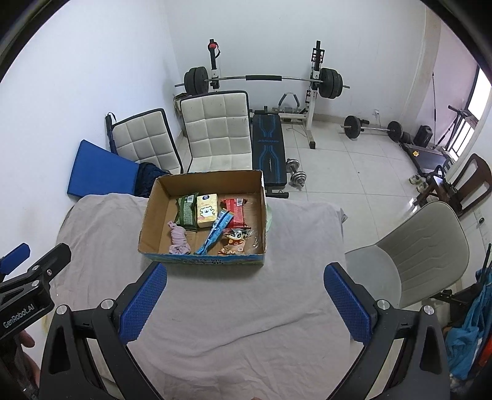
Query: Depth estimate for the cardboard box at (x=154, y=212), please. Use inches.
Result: approximately 22.9 in
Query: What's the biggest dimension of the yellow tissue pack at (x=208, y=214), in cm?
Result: approximately 11.1 cm
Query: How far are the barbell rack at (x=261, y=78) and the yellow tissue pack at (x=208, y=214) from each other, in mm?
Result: approximately 1591 mm
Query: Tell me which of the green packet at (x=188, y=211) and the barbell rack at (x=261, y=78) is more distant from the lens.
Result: the barbell rack
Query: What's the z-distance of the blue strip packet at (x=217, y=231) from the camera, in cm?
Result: approximately 57.6 cm
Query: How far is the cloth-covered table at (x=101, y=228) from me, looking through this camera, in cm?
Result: approximately 62.5 cm
